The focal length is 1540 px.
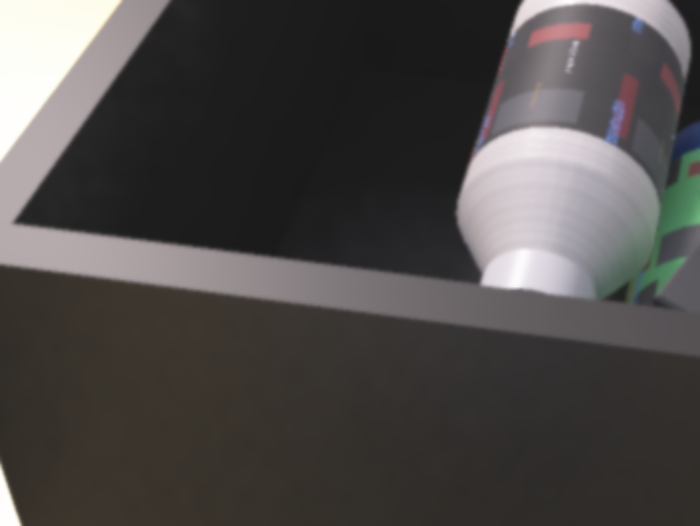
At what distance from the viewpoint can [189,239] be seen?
421 millimetres

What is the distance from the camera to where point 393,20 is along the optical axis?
1.810 feet

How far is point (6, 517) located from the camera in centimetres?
42.4

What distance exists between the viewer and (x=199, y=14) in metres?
0.41

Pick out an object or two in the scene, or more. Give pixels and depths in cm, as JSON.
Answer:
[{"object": "bottle", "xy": [578, 137], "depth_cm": 39.7}]

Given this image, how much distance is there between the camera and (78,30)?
23.93 inches

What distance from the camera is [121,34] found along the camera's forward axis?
377 mm

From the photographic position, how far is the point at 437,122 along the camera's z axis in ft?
1.78
